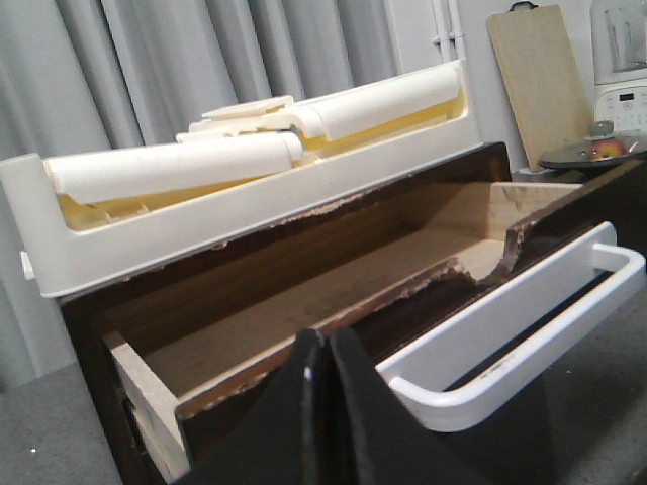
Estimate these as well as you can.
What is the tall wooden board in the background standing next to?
It is standing next to a white appliance with a small display and a dark plate with fruit on it.
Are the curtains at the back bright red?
No, they're grey.
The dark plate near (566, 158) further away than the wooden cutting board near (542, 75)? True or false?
False.
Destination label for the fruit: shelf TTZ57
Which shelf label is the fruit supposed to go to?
The fruit is supposed to go to shelf TTZ57.
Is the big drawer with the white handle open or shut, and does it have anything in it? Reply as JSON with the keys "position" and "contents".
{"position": "open", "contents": "empty"}
